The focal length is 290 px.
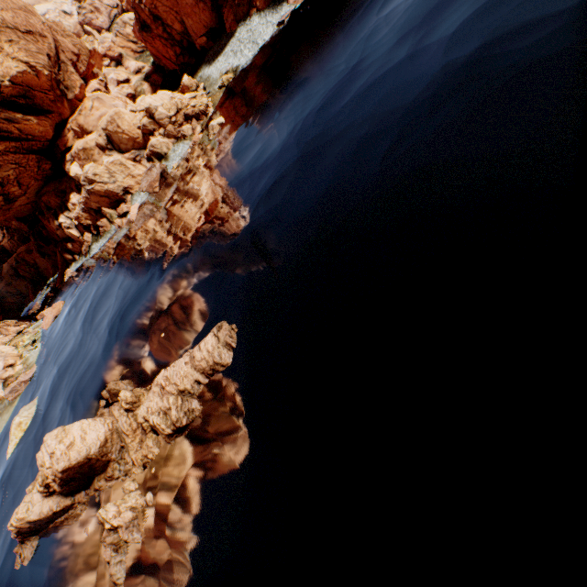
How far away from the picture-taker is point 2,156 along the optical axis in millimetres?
40781

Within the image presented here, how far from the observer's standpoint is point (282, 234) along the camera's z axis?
13891mm

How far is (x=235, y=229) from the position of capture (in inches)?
685

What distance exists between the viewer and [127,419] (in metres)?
13.8

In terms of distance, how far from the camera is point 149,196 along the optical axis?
37906 mm

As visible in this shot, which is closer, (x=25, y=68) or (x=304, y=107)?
(x=304, y=107)

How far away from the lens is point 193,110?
36438 millimetres

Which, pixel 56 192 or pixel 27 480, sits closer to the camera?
pixel 27 480

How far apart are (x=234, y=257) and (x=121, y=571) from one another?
1333 centimetres

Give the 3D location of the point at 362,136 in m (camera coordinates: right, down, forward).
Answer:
(3.17, -7.20, 13.43)

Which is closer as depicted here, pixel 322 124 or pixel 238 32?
pixel 322 124

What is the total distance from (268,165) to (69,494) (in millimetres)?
20744

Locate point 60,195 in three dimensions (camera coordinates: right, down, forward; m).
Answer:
(-38.00, -15.90, 47.78)

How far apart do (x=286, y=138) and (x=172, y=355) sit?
14678mm

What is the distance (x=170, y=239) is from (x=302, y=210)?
15.1 meters

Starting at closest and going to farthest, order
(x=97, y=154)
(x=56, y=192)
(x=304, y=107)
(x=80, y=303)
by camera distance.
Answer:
(x=304, y=107)
(x=80, y=303)
(x=97, y=154)
(x=56, y=192)

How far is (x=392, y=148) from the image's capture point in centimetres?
1171

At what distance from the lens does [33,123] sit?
3966 centimetres

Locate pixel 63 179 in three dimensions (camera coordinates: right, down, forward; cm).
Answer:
(-3716, -1847, 4747)

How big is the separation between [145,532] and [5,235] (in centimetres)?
8942

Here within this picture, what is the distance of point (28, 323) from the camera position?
159 feet

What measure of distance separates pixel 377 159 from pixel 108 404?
64.0 ft

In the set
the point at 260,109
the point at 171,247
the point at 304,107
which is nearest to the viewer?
the point at 304,107
